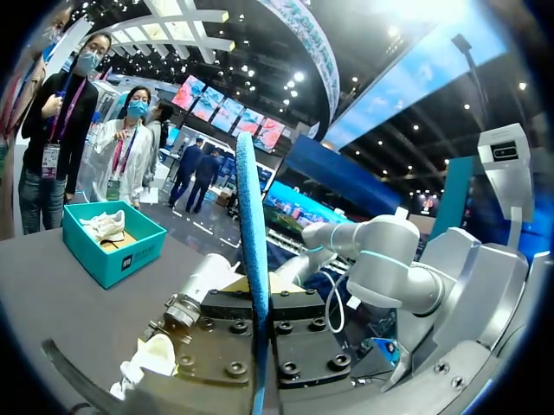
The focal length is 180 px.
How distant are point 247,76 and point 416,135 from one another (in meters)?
5.474

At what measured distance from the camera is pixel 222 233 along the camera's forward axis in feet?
13.643

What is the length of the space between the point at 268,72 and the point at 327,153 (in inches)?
152.62

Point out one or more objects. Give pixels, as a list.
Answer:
- worktop (43,293)
- teal shoebox (116,260)
- blue insole (252,215)

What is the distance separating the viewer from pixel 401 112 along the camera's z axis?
3362 millimetres

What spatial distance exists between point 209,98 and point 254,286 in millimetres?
7323

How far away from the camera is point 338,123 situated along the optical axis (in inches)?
195.53

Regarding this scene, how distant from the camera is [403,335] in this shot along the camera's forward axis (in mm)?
315

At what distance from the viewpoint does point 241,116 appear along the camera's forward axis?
596.8 centimetres

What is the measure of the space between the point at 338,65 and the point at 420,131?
2790 mm

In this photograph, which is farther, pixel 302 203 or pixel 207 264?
pixel 302 203

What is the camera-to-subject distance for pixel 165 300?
0.490 meters

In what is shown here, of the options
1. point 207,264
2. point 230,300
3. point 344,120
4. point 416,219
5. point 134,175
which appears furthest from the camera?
point 416,219

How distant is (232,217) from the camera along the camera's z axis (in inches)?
222.50

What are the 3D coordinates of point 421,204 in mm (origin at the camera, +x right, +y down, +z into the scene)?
(5999, -103, 5510)

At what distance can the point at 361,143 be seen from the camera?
5.531m

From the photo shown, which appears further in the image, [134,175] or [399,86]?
[399,86]

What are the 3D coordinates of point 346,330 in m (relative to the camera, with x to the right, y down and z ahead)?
(1.070, 1.750, 1.995)
